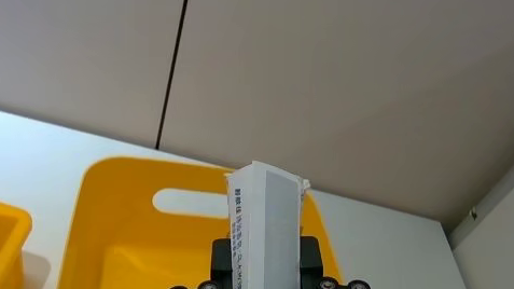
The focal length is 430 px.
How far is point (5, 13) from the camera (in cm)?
41.7
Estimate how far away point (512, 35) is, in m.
0.41
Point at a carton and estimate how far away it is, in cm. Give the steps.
Position in the image: (268, 238)
Opposite edges: (231, 250), (300, 250)
Size in the image = 300 - 231 = 69 px
Actual size ≈ 2.6 cm
Distance from the camera = focal length * actual size / size in the image = 430 * 2.6 / 69 = 16.2 cm
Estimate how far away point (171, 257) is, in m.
0.42
